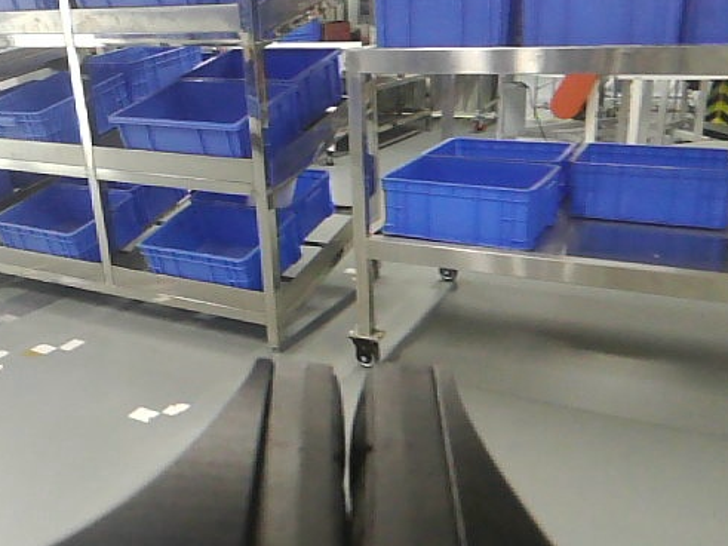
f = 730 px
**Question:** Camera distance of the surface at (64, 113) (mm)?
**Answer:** Around 2318 mm

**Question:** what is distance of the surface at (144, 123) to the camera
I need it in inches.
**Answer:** Around 80.9 in

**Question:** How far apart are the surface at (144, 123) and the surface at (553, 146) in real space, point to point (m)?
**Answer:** Around 1.208 m

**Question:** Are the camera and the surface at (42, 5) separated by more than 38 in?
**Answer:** Yes

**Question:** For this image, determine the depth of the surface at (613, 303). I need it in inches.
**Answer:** Around 93.3 in

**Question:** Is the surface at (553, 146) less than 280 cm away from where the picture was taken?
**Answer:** Yes

